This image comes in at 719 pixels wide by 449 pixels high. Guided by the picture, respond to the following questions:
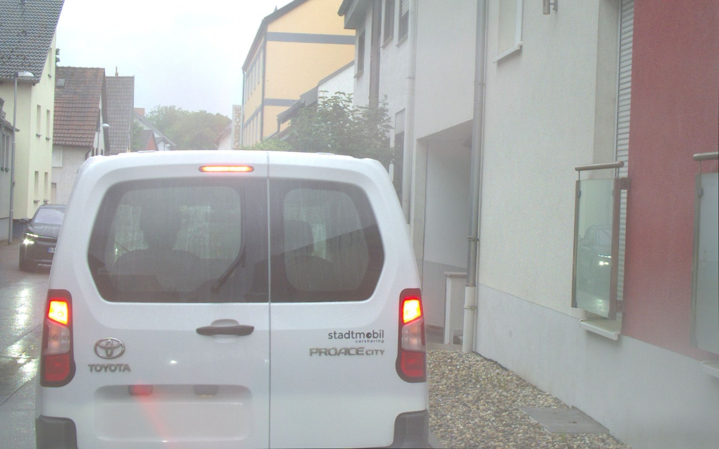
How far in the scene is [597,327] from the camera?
9.44 meters

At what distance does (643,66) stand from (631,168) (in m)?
1.04

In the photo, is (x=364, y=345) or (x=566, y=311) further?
(x=566, y=311)

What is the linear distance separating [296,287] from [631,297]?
411 centimetres

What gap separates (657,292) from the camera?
8026 millimetres

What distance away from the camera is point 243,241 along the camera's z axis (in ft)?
18.0

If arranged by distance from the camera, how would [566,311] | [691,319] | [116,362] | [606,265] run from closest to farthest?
[116,362] → [691,319] → [606,265] → [566,311]

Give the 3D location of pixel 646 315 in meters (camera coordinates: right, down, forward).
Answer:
(1.85, 0.60, 8.20)

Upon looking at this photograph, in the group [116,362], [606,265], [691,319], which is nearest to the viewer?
[116,362]

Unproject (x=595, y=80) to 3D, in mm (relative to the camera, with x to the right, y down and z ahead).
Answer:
(1805, -1052, 9727)

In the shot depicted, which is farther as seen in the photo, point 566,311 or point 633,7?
point 566,311

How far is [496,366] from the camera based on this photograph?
12.7 metres

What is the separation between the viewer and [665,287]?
25.8ft

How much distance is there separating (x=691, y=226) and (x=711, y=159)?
20.4 inches

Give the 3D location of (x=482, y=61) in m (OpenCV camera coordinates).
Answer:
(1.44, -1.80, 14.71)

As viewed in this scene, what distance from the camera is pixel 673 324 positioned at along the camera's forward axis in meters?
7.70

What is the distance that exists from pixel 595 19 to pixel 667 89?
200 cm

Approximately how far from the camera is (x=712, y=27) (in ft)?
23.5

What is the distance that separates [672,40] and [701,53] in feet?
1.94

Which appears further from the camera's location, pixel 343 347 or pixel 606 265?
pixel 606 265

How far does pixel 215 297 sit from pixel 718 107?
125 inches

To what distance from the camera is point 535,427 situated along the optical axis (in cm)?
918

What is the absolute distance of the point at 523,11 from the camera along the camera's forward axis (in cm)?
1322
